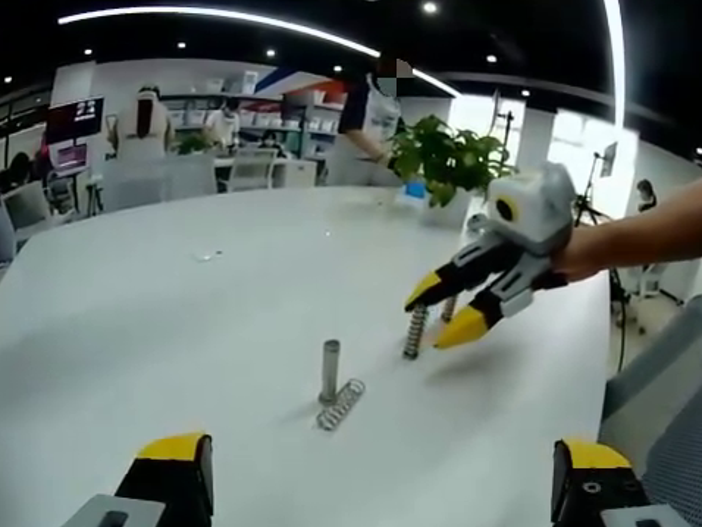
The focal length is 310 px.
what depth is the bare pin located at (331,372) at
Use inches.
=> ~8.8 inches
Could you estimate how far pixel (473,162) is from the camera in inches?
=> ~31.9 inches
The spring located at (341,404) and pixel (298,119): which one is nearer to the camera?
=> the spring located at (341,404)
What's the camera depth reading for pixel (495,81) in inches?
=> ~170.0 inches
How far away from the viewer does pixel (466,100) sit in inches?
=> ~188.9 inches
distance camera pixel (339,166)
Use inches.
=> ~63.1 inches
Please determine whether pixel (560,508) is closer to the camera than pixel (391,436).
=> yes
